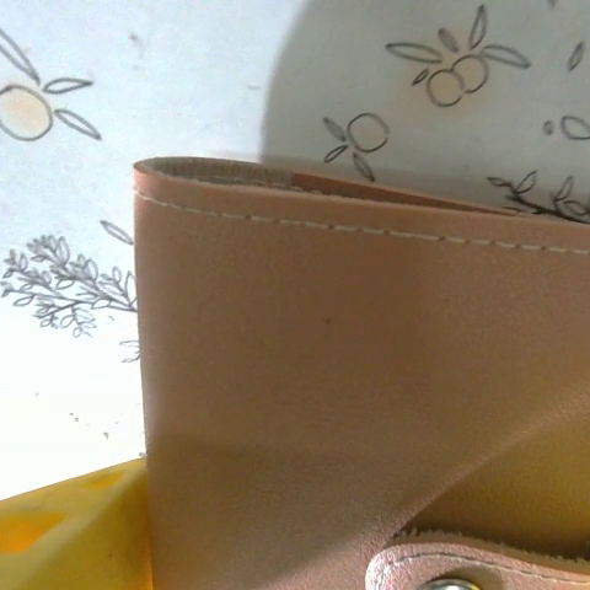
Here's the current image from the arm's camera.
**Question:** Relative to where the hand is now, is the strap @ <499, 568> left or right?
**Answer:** right

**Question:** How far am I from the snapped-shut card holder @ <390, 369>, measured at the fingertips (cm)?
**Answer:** 4.0 centimetres

